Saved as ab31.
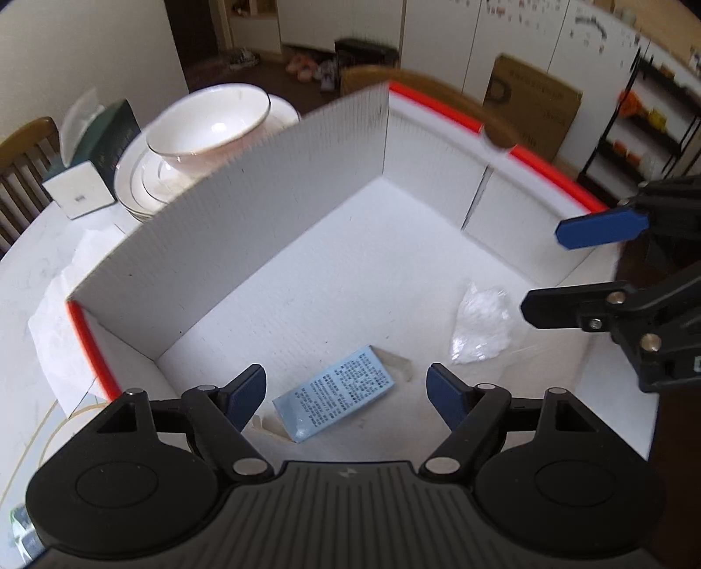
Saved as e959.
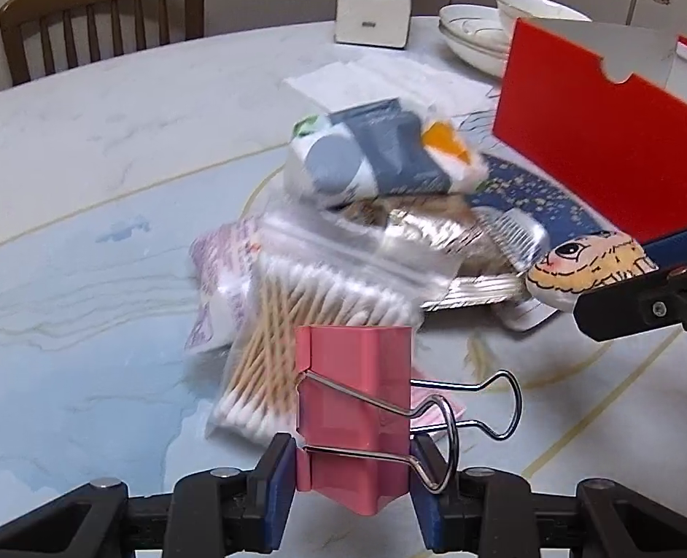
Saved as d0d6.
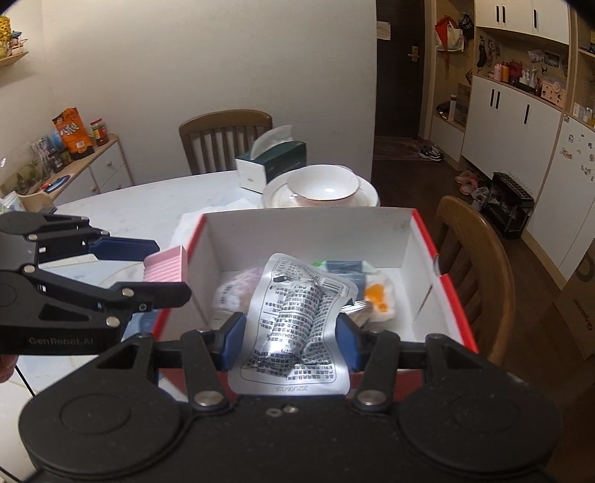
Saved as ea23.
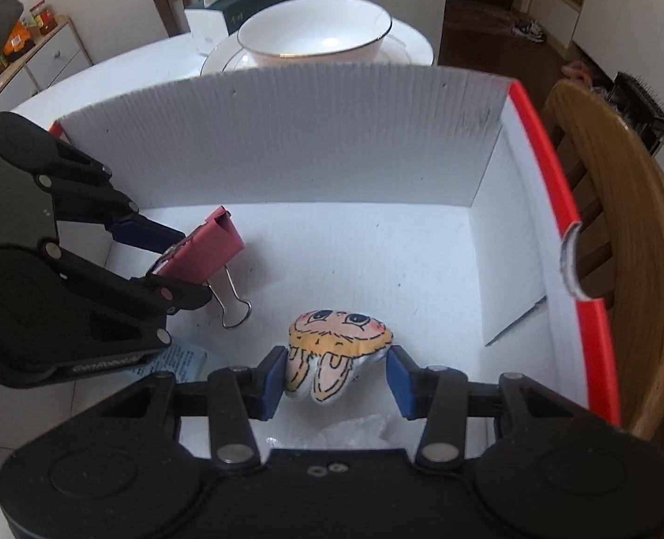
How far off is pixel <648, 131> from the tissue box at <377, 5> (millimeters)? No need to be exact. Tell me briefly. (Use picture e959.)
377 millimeters
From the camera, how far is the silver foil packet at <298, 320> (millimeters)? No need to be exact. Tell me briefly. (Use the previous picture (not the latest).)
Around 148 millimeters.
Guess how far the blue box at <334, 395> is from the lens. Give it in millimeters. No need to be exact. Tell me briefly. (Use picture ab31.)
187 millimeters or so.
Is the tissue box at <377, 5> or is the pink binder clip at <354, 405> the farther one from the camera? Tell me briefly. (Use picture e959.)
The tissue box, I'd say.
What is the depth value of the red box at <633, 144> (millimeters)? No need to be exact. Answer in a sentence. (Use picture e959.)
The depth is 327 millimeters.
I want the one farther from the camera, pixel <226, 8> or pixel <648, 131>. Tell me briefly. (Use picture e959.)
Looks like pixel <226, 8>.
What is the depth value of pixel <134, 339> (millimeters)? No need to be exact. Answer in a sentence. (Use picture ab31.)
The camera is 190 millimeters from pixel <134, 339>.
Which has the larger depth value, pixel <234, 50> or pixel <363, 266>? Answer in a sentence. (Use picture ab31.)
It's pixel <234, 50>.
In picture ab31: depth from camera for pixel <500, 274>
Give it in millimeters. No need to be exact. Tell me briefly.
Around 265 millimeters.
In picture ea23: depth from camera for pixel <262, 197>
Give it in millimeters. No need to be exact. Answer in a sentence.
It's 236 millimeters away.
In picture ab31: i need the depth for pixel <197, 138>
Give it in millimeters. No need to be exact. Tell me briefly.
About 266 millimeters from the camera.
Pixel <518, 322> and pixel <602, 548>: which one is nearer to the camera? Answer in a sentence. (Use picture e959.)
Pixel <602, 548> is nearer.
